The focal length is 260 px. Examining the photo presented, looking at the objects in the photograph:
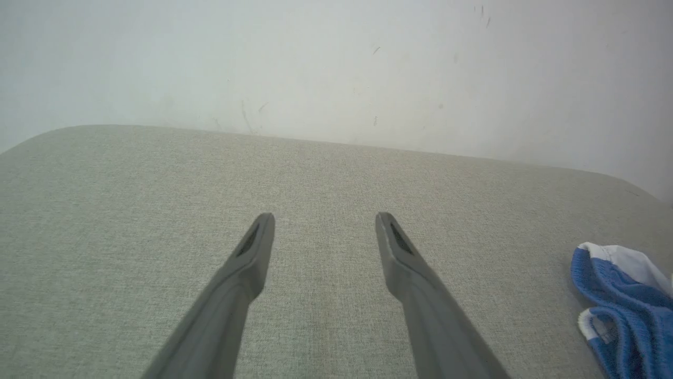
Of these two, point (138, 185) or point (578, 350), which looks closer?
point (578, 350)

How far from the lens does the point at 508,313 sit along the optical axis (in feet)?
0.664

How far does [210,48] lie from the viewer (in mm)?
459

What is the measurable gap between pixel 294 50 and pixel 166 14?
0.218 metres

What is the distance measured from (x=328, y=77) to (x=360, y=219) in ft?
1.096

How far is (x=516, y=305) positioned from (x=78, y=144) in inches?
21.98

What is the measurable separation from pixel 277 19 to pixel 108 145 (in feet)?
1.072

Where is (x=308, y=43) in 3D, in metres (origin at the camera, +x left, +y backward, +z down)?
(0.046, -0.461, -0.246)

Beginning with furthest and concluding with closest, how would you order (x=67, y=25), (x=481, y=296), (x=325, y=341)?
(x=67, y=25)
(x=481, y=296)
(x=325, y=341)

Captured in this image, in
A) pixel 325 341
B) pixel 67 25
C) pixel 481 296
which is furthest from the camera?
pixel 67 25

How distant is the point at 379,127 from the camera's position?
22.21 inches

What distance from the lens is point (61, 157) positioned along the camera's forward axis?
1.076 ft

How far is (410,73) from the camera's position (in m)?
0.499

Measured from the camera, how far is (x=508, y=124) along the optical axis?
568 millimetres

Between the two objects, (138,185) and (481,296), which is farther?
(138,185)

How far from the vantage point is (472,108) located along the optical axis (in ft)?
1.786

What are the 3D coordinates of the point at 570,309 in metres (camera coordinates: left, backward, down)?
(-0.201, -0.211, 0.110)

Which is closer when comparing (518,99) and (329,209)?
(329,209)

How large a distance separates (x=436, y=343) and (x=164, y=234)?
0.244 meters

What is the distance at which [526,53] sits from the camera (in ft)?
1.570

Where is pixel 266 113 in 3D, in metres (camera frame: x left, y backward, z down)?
(0.141, -0.536, -0.139)

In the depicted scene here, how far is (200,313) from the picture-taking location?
61 mm

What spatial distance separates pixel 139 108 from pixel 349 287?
1.845 feet
